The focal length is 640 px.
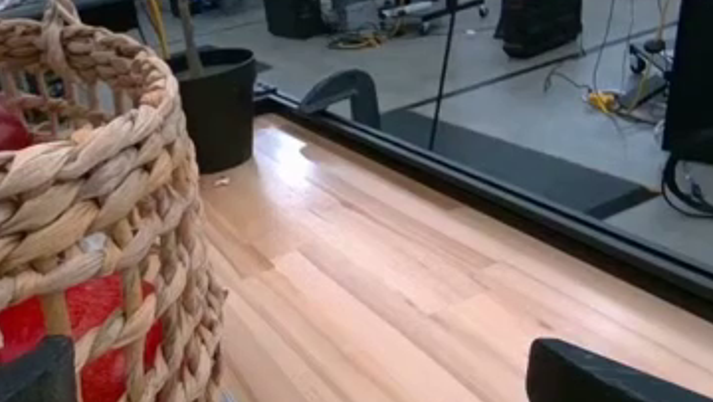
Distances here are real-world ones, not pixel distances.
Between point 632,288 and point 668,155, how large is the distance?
2442mm

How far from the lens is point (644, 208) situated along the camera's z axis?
2.383 m

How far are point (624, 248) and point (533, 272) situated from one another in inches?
2.03

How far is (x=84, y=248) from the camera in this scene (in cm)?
14.0

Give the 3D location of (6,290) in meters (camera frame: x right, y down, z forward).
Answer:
(-0.072, 0.018, 0.123)

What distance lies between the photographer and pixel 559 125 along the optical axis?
3231mm

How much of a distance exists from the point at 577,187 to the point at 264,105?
202.6 centimetres

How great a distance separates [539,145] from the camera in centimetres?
301.1

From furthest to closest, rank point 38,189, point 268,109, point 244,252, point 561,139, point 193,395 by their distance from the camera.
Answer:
point 561,139, point 268,109, point 244,252, point 193,395, point 38,189

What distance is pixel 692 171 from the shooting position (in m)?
2.605

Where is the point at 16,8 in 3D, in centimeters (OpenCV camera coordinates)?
(-55.7, -31.8, 100.8)

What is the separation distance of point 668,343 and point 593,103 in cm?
324.7

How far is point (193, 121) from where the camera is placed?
0.625 metres

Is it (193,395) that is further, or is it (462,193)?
(462,193)

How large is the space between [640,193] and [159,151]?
8.372ft

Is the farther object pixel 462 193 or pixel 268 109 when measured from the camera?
pixel 268 109

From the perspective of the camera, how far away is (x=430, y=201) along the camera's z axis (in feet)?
1.722

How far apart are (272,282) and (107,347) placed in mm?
279

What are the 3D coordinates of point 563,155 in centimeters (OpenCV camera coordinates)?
(84.8, -18.3, 289.1)

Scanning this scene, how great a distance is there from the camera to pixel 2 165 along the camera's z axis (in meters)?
0.126

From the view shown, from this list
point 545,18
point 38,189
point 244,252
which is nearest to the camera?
point 38,189

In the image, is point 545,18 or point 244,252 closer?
point 244,252

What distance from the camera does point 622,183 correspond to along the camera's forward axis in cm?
259.8
